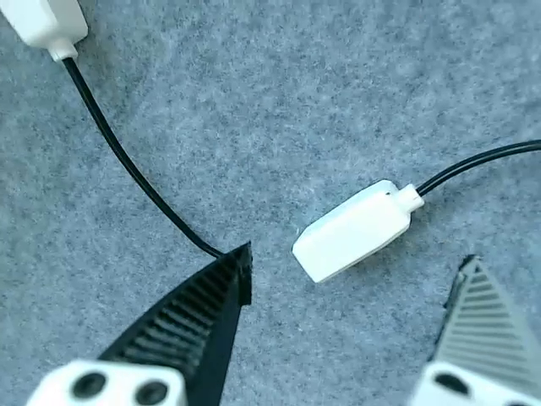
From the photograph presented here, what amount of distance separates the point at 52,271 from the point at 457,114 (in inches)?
10.29

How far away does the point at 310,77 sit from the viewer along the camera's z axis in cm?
16.6

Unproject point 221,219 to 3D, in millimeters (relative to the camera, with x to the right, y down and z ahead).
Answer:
(-26, 9, 207)

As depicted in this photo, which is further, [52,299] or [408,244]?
[52,299]

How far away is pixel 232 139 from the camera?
0.615 feet

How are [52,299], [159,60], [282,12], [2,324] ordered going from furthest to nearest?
[2,324]
[52,299]
[159,60]
[282,12]

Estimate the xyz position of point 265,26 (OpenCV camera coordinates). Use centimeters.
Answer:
(-0.2, -7.6, 16.5)

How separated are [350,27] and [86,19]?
5.08 inches

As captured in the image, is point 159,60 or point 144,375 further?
point 159,60

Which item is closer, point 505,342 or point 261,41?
point 505,342

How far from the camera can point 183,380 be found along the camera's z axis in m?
0.07

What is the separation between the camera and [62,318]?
0.909ft

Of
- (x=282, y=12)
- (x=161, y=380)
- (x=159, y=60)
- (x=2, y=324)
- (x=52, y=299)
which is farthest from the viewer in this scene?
(x=2, y=324)

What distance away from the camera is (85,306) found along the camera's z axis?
0.868 feet

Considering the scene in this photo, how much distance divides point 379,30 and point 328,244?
0.09 metres

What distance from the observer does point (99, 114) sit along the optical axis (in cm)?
18.7

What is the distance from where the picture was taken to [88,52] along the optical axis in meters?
0.20

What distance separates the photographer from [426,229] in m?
0.17

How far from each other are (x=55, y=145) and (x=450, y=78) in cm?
20.9

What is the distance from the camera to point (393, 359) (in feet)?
0.67

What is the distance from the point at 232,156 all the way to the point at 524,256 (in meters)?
0.14

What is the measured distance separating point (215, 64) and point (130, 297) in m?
0.16

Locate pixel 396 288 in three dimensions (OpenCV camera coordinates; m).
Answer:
(0.062, 0.042, 0.189)
